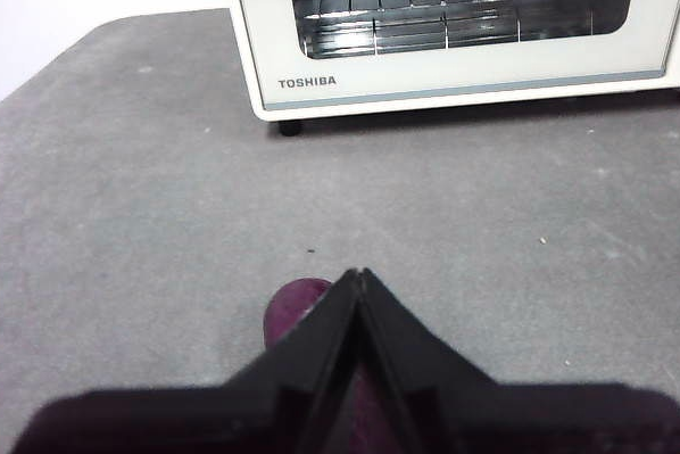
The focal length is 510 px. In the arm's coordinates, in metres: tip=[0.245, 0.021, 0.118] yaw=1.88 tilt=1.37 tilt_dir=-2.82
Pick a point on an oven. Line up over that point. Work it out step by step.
Oven: at (463, 79)
Where the gripper would land: below the picture
Offset right in the picture ≈ 0.072 m
Offset up in the picture ≈ 0.269 m
Picture right, in the arm's axes = (cos(yaw), sin(yaw)) = (cos(1.88), sin(1.88)) = (-0.304, 0.953)
Picture up, in the arm's axes = (-sin(yaw), cos(yaw)) = (-0.953, -0.304)
Move = offset right × picture right + offset up × picture up = 0.072 × (-0.304, 0.953) + 0.269 × (-0.953, -0.304) = (-0.278, -0.013) m
Goal = tip + move = (0.245, 0.021) + (-0.278, -0.013) = (-0.033, 0.008) m
Distance to move = √((-0.278)² + (-0.013)²) = 0.278 m
Lined up to begin with (within 0.02 m)? 0.278 ≥ 0.02, so no
